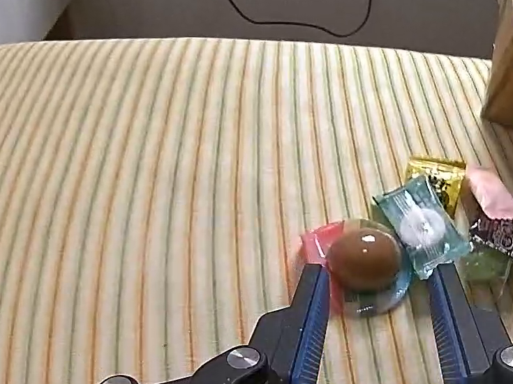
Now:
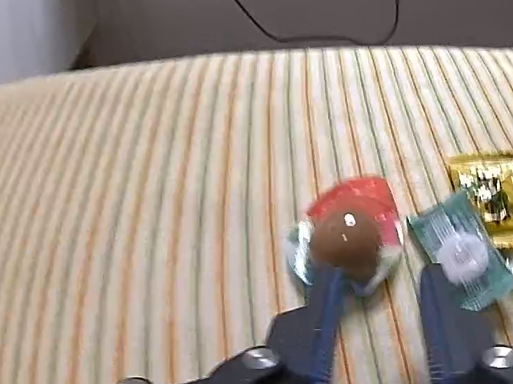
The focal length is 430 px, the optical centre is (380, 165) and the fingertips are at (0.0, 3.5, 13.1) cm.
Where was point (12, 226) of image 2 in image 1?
out of view
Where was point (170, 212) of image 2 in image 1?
[146, 181]
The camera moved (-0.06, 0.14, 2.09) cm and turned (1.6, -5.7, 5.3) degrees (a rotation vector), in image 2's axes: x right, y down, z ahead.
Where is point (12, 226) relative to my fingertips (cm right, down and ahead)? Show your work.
Same point in image 1: out of view, so can't triangulate
Estimated depth ≈ 13.2 cm
Right of the camera ≈ -15.7 cm
Down from the camera ≈ 2.6 cm
Offset = (right, down, depth) - fingertips = (-15.7, 2.6, 13.2) - (0.0, 3.5, 13.1) = (-15.7, -0.9, 0.1) cm
If I closed now, would that point be between the fingertips? no
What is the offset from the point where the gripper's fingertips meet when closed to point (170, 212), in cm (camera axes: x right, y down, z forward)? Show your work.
Same point in image 1: (146, 181)
Lens distortion: too large to triangulate
Estimated depth ≈ 15.2 cm
Right of the camera ≈ -8.1 cm
Down from the camera ≈ 1.8 cm
Offset = (right, down, depth) - fingertips = (-8.1, 1.8, 15.2) - (0.0, 3.5, 13.1) = (-8.1, -1.7, 2.1) cm
If I closed now, would that point be between the fingertips? no
